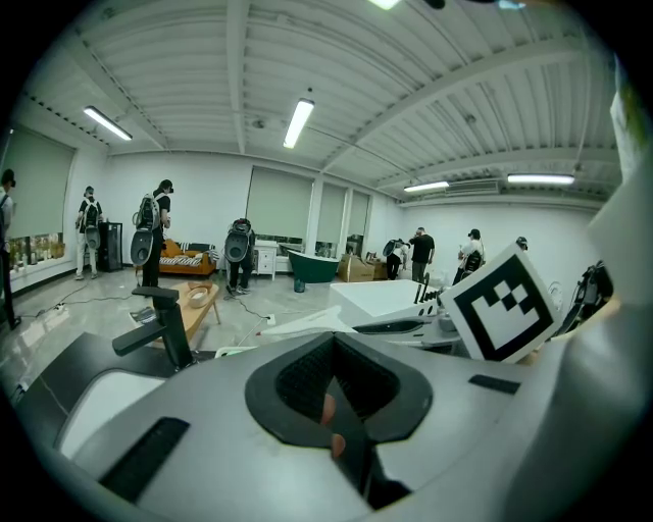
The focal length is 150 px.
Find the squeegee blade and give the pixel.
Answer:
(305, 324)

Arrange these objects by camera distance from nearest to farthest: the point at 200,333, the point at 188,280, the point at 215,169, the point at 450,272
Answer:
the point at 200,333
the point at 188,280
the point at 215,169
the point at 450,272

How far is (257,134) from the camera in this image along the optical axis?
2.23 meters

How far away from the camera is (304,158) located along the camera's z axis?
3153 millimetres

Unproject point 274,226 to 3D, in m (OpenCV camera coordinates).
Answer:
(-1.307, -0.773, 3.548)

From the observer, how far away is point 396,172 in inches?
127.49

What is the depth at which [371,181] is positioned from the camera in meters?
3.94

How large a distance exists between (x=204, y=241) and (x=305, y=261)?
2310 millimetres

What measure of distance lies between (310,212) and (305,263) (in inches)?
56.52

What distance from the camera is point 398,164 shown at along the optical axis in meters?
2.87

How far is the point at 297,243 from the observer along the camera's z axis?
3899 millimetres

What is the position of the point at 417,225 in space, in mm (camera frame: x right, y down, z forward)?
(2785, -1046, 4423)

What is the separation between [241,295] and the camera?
2.19m

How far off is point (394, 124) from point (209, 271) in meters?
4.05

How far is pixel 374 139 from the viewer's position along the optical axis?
217.3 cm

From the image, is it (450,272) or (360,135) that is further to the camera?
(450,272)

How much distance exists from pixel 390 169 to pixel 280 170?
2581mm

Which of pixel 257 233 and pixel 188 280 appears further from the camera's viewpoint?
pixel 257 233
